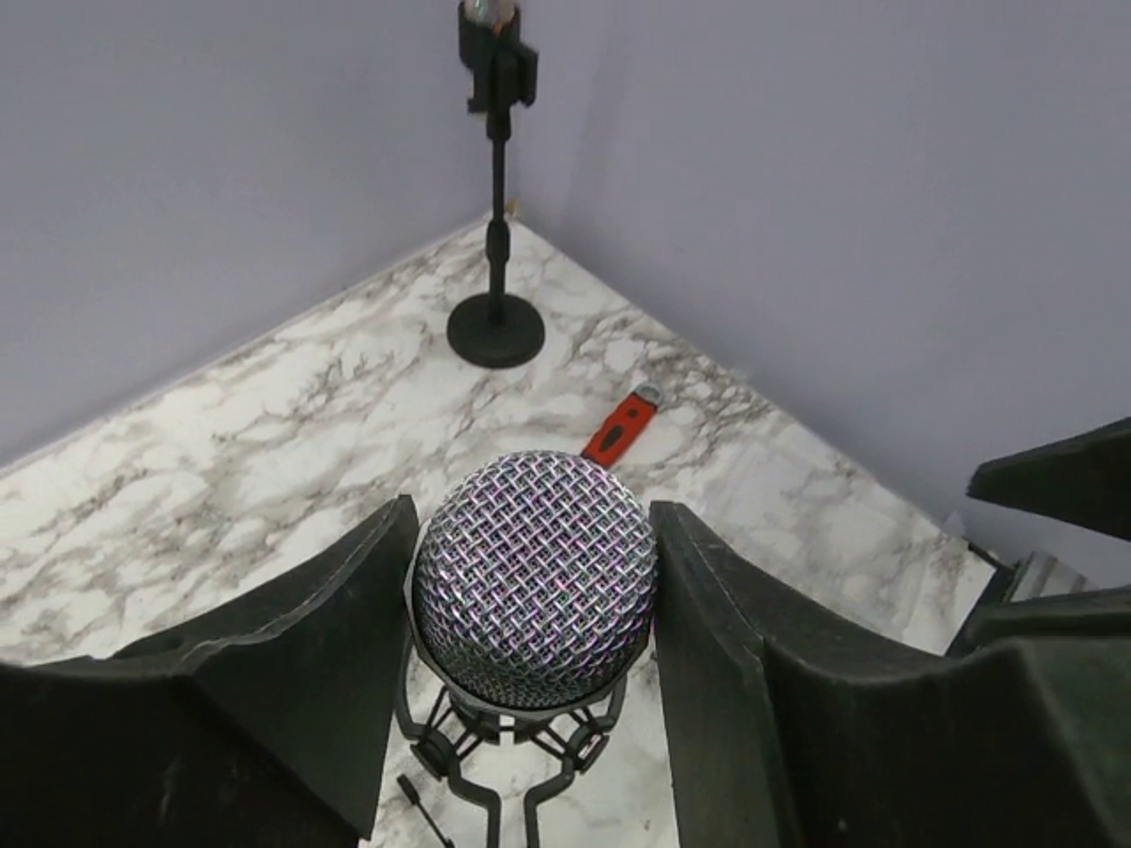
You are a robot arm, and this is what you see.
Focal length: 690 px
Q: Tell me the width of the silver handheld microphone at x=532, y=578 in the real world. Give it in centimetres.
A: 4 centimetres.
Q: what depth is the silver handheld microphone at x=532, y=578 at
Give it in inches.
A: 5 inches.
